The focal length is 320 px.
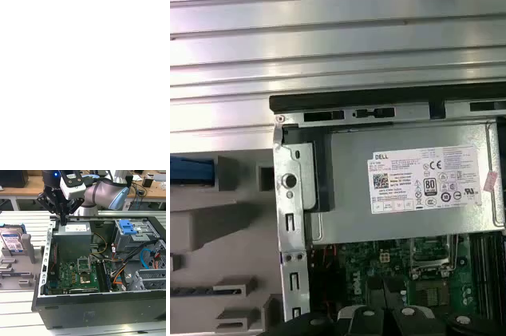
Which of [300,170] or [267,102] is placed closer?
[300,170]

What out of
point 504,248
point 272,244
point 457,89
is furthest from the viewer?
point 272,244

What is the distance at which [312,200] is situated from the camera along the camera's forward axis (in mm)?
209

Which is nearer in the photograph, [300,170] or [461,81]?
[300,170]

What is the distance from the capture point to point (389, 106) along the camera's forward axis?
210mm

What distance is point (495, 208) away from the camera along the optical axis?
0.213m

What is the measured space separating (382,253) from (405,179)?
15.4cm

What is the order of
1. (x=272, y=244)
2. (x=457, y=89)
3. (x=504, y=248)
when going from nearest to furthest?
1. (x=457, y=89)
2. (x=504, y=248)
3. (x=272, y=244)

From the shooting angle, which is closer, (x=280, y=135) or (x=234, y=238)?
(x=280, y=135)

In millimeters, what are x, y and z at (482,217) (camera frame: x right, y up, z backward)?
(101, -35, -213)

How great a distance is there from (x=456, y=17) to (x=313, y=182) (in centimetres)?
30.8

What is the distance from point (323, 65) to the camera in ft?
1.272

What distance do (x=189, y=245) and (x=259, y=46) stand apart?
10.13 inches

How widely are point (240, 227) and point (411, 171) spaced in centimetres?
21.6

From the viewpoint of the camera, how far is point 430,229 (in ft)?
0.706

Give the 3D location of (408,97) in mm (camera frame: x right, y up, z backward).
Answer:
(47, 47, -209)

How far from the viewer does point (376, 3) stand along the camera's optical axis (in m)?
0.388

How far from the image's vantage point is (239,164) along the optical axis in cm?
38.0

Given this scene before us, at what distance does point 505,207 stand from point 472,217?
0.546 feet

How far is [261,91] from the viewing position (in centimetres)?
39.0

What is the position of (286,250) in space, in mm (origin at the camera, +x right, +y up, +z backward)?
(-33, -53, -206)

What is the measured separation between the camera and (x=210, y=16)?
0.399 metres

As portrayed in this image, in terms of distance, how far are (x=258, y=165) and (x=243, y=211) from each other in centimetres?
5.8
